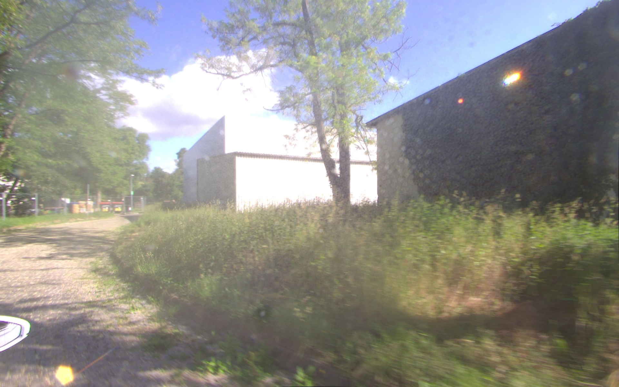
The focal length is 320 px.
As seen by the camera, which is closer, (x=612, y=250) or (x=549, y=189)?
(x=612, y=250)

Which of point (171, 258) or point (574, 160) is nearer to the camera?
point (171, 258)

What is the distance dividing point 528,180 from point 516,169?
1.27ft

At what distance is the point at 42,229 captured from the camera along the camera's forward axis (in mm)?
18173

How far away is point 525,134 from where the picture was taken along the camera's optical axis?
8.53 metres

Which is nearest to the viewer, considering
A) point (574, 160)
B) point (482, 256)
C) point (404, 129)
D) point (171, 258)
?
point (482, 256)

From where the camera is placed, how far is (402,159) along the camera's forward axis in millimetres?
12350

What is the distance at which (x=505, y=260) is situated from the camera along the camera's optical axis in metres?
4.33

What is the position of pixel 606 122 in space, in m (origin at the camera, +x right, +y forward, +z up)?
(6.51, 6.95, 1.63)

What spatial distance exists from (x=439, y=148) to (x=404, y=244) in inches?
331

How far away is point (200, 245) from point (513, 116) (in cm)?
864

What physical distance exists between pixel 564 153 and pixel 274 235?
7.12 meters

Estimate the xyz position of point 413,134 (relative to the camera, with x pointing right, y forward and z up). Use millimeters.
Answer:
(3840, 11772, 2321)

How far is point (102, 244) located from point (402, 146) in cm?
1200

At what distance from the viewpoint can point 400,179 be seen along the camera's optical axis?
1249 cm

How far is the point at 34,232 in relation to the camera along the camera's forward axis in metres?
15.6

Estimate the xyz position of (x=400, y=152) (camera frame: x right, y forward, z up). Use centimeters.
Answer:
(357, 1244, 178)

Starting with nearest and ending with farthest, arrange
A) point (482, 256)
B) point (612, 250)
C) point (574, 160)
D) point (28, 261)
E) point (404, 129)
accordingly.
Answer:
point (612, 250) < point (482, 256) < point (574, 160) < point (28, 261) < point (404, 129)

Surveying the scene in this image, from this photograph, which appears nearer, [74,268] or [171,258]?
[171,258]

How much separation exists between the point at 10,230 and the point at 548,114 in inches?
964

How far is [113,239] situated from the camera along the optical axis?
13856mm

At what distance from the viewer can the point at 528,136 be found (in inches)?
334

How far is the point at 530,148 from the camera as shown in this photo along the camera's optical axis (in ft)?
27.0
